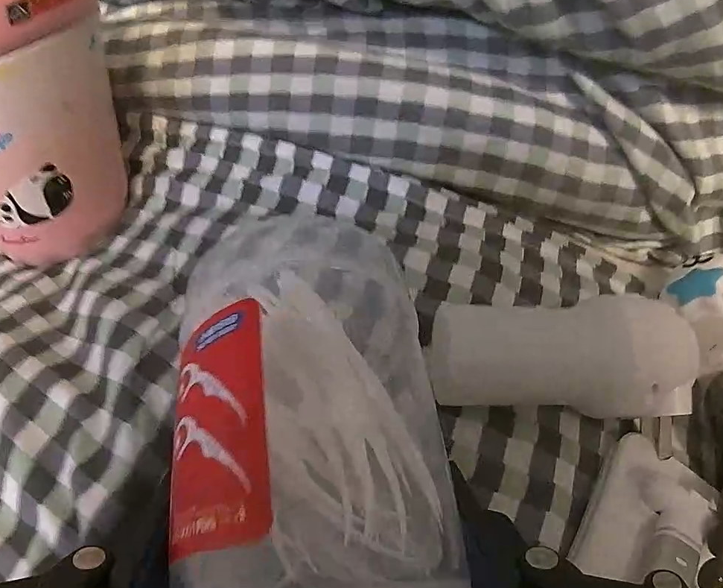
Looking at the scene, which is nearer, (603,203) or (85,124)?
(85,124)

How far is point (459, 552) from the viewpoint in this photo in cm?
7.7

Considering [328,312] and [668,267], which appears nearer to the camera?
[328,312]

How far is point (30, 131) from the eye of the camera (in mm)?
128

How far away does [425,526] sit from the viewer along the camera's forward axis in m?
0.077

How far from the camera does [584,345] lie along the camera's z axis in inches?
5.13

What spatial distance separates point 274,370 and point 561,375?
9.0 centimetres

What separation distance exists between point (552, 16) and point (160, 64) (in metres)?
0.180

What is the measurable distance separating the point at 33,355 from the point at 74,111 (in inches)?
3.66

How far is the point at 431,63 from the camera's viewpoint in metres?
0.189

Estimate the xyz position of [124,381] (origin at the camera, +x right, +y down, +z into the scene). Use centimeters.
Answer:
(-7.3, 2.6, 12.6)

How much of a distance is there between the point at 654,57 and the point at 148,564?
23.5cm

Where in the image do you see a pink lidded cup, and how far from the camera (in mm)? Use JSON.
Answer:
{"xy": [26, 141], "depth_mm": 129}

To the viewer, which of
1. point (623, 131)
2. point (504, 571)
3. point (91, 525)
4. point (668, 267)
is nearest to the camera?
point (504, 571)

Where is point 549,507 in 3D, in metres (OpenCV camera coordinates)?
(0.061, 0.065, 0.125)

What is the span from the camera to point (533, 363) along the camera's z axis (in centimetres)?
13.1

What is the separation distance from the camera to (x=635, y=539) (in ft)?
0.349

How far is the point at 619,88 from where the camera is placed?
0.176 meters
